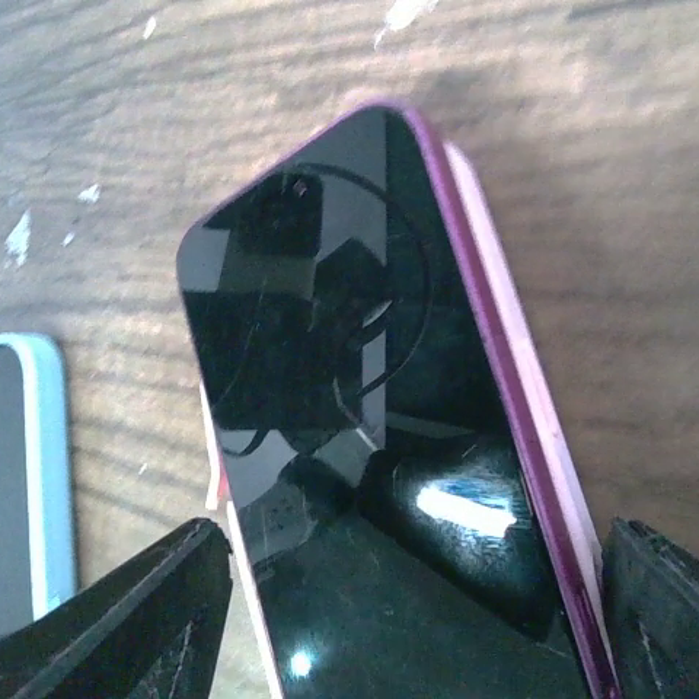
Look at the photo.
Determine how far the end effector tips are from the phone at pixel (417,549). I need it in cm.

Measured at the fingertips, my distance to the phone at pixel (417,549) is 0.1 cm.

